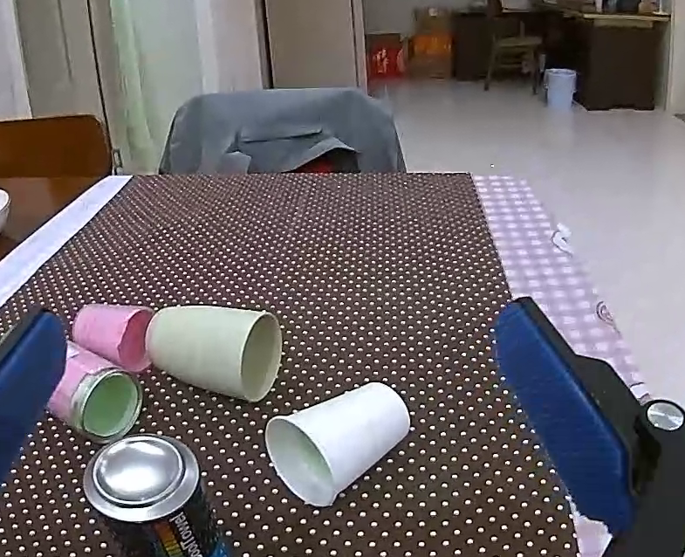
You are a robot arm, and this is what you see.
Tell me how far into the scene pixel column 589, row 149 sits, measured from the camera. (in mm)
2952 mm
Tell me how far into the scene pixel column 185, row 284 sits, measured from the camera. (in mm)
624 mm
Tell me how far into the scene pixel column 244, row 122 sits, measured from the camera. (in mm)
1115 mm
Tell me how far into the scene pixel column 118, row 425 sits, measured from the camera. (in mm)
422 mm
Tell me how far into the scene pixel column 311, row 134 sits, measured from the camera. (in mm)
1104 mm
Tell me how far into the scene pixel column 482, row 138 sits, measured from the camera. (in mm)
3216 mm
